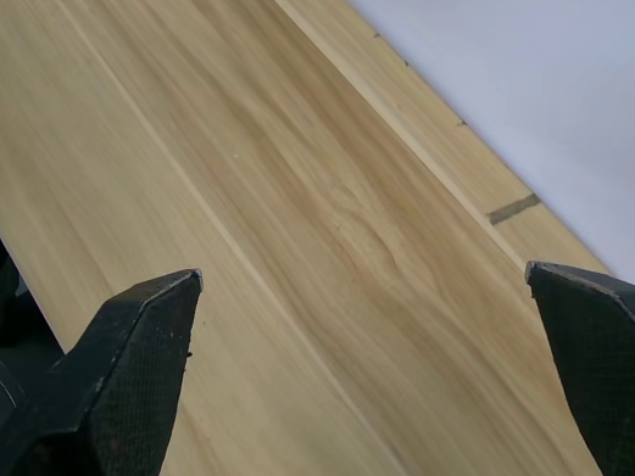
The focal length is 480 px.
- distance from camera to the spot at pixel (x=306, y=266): 10.5 in
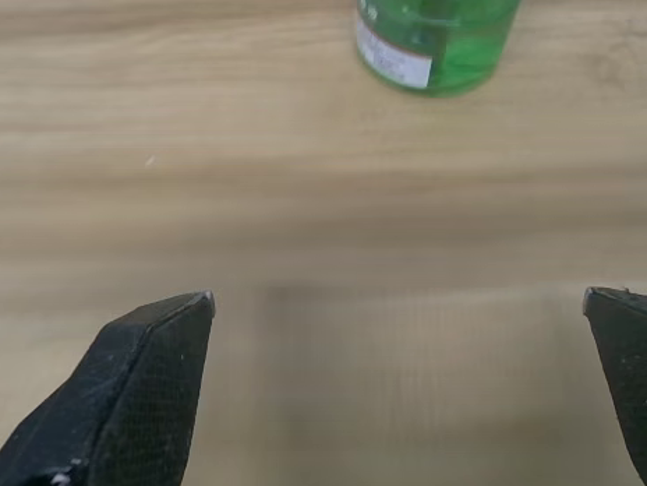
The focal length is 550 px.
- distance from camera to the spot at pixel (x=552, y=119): 5.9 in
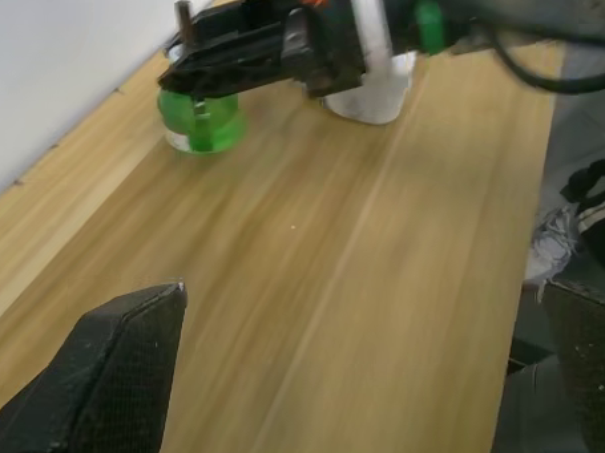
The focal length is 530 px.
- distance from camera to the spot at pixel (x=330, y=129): 15.0 in
